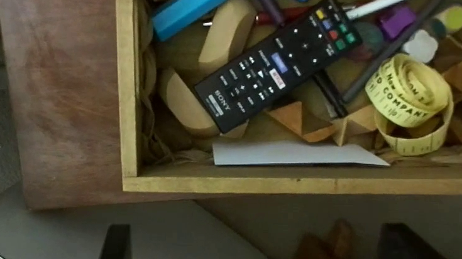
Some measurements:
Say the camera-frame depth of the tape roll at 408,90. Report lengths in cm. 36.4
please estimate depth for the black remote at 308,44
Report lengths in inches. 14.2
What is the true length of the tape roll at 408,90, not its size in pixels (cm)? 8.7
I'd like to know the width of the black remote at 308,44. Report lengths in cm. 4.5
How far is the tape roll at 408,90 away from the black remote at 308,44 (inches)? 3.5
